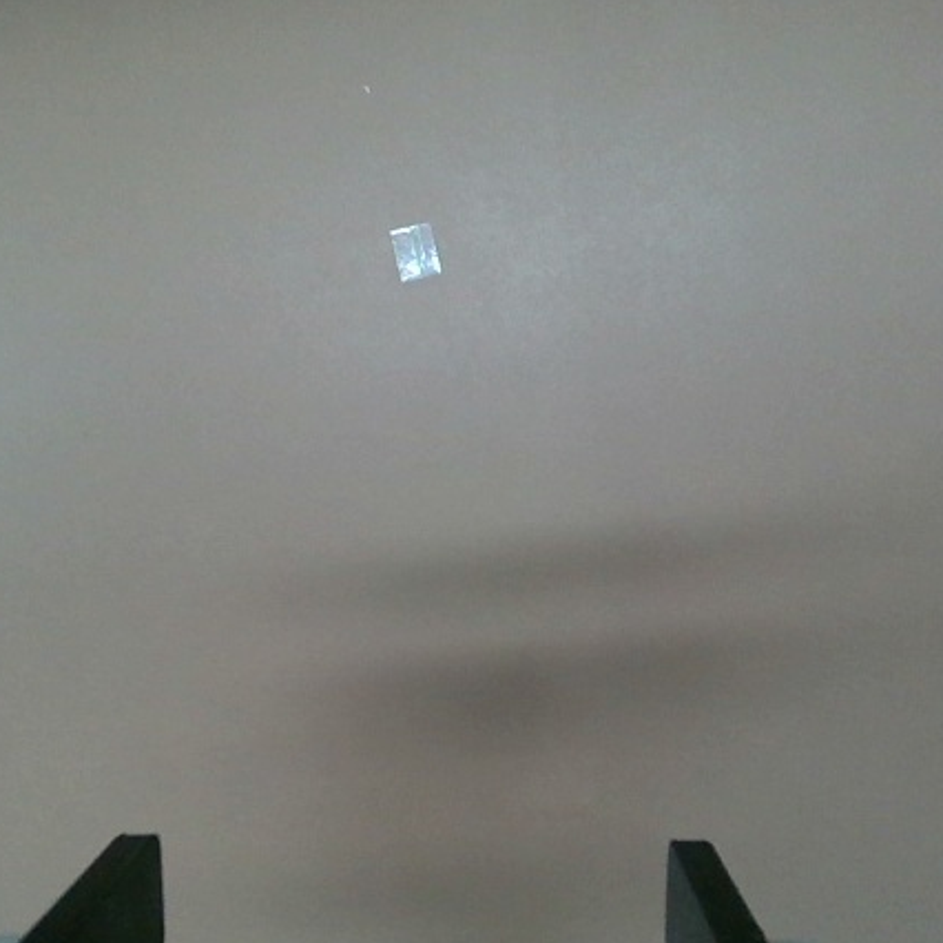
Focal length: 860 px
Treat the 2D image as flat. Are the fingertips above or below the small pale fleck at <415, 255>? below
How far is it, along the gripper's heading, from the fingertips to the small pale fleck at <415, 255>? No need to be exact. 35 cm
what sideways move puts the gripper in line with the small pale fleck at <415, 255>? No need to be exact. left 2 cm
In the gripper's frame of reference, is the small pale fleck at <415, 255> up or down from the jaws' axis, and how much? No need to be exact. up 19 cm
